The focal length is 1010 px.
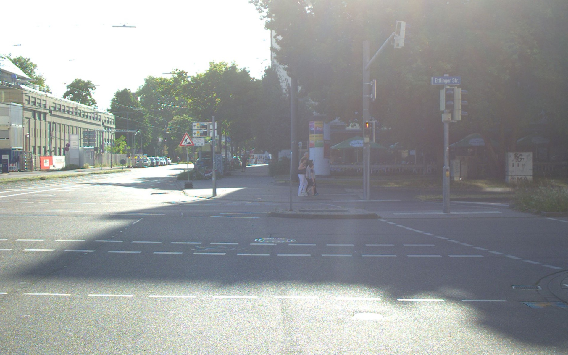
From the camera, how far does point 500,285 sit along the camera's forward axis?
13.0 m

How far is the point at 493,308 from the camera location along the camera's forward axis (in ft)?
36.2

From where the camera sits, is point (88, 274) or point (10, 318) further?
point (88, 274)

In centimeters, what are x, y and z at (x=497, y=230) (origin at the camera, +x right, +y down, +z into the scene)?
(450, 118, 2117)

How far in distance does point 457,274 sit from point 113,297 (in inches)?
203

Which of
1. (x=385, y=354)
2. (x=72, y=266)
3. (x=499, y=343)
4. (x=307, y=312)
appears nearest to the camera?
(x=385, y=354)

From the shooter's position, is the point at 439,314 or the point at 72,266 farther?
the point at 72,266

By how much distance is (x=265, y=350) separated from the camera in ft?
27.5

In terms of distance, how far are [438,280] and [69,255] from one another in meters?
5.91

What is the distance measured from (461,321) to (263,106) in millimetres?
66011

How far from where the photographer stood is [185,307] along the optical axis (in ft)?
35.2

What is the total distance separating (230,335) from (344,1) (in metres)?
39.9

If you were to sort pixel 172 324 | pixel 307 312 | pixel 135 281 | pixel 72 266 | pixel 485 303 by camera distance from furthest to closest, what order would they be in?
pixel 72 266 > pixel 135 281 > pixel 485 303 > pixel 307 312 > pixel 172 324

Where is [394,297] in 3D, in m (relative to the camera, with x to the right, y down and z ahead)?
(1.30, 1.42, 11.73)

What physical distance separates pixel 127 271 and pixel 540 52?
3078 centimetres

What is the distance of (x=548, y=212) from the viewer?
24513 millimetres

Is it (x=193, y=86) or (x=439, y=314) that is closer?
(x=439, y=314)

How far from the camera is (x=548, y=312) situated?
35.5ft

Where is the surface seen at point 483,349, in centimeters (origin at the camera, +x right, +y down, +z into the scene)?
(171, 148, 862)

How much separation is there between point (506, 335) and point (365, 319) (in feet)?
4.96

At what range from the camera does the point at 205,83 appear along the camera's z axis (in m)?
76.3

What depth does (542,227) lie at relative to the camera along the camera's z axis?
21.7 meters

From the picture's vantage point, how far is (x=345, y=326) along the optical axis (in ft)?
31.6
